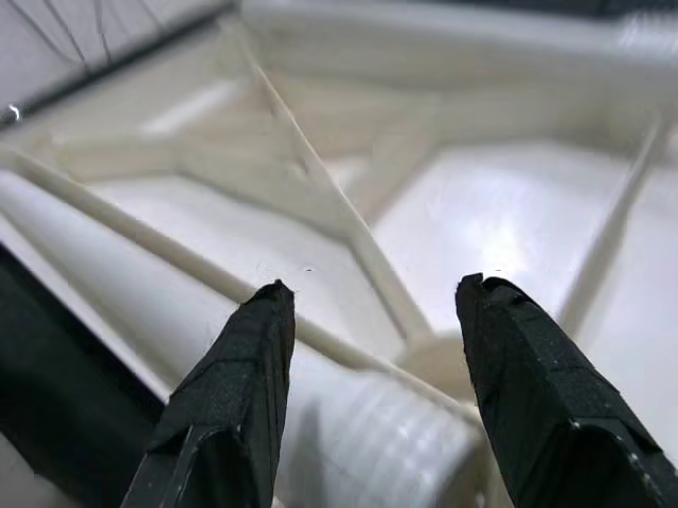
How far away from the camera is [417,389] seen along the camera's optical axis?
0.386ft

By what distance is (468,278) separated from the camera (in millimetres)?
98

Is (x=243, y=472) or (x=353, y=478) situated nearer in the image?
(x=243, y=472)

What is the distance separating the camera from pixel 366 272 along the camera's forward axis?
18.9 cm

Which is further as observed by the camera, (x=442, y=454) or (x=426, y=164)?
(x=426, y=164)

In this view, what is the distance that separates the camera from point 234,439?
6.1 centimetres

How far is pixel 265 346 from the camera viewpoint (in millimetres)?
75

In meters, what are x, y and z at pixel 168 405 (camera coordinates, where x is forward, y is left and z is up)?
(0.064, 0.026, -0.024)

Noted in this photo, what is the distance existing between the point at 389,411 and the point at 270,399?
46 millimetres

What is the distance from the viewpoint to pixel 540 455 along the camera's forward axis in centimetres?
6.5

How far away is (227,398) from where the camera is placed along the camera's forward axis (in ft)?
0.21

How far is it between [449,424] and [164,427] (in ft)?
0.24

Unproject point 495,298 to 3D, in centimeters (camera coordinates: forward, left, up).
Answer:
(8.6, -3.1, -1.0)

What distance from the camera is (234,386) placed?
0.07 meters

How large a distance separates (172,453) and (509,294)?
2.64 inches

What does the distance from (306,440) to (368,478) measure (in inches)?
0.74

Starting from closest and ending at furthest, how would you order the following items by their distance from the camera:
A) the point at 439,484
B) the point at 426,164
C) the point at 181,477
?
1. the point at 181,477
2. the point at 439,484
3. the point at 426,164

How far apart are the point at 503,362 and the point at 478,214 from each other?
5.45 inches

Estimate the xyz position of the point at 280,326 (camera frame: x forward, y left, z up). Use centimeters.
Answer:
(8.5, 1.2, -1.6)

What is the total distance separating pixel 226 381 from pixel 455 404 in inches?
2.76

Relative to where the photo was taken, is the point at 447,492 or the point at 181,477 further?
the point at 447,492

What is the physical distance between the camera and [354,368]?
0.13m

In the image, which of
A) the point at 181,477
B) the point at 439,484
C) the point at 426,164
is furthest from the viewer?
the point at 426,164
